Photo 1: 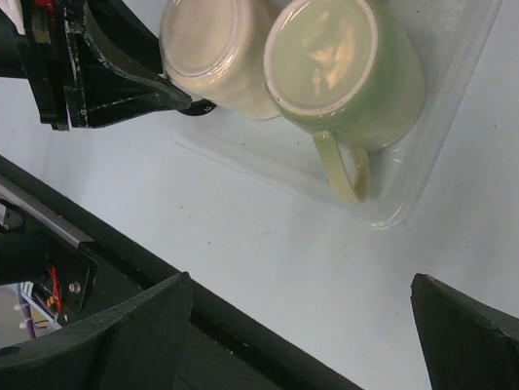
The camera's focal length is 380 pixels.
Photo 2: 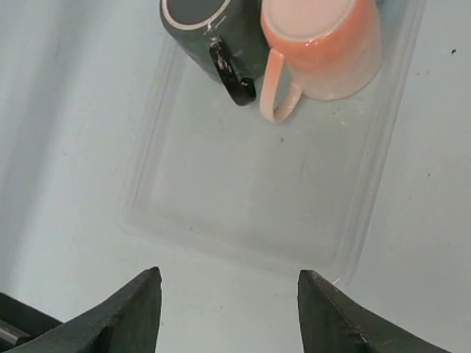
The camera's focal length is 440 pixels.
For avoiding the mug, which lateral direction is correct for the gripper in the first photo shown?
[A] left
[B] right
A
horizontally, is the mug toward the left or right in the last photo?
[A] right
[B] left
A
